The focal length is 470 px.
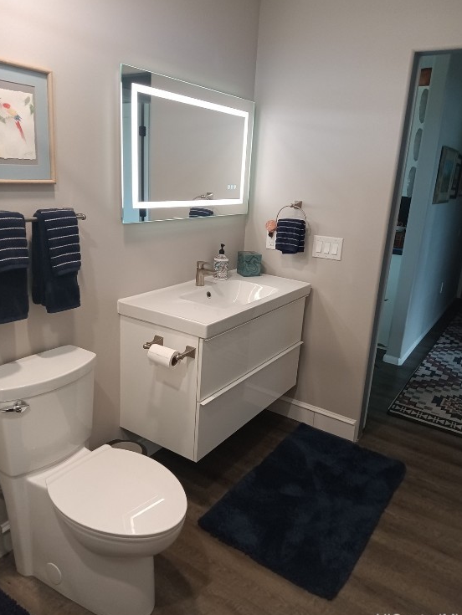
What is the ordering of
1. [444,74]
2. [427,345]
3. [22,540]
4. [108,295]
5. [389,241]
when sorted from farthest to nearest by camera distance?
1. [427,345]
2. [444,74]
3. [389,241]
4. [108,295]
5. [22,540]

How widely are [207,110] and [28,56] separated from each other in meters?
0.98

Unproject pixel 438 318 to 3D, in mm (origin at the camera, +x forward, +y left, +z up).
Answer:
(5087, -2267, -119)

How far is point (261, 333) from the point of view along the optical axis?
7.49ft

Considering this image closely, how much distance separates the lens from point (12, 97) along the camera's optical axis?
1507 mm

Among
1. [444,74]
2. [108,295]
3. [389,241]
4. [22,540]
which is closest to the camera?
[22,540]

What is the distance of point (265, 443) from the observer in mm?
2639

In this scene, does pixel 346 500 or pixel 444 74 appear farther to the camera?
pixel 444 74

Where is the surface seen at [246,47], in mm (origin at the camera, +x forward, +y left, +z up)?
(2518, -84, 1415)

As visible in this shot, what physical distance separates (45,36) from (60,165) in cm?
42

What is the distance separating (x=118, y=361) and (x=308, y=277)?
46.3 inches

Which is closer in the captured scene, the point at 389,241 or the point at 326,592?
the point at 326,592

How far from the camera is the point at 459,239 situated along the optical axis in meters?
5.53

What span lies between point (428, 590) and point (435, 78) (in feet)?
10.6

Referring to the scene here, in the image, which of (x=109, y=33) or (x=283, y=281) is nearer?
(x=109, y=33)

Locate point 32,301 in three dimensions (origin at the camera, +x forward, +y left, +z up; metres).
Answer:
(1.72, 0.73, 0.02)

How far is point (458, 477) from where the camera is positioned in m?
2.43

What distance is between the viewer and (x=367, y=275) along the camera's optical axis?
247 cm

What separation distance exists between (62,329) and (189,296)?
2.16 ft

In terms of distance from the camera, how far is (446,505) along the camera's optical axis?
2215mm

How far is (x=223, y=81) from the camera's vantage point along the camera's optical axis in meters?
2.42

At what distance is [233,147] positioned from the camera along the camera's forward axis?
8.42 ft

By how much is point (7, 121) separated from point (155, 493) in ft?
4.33
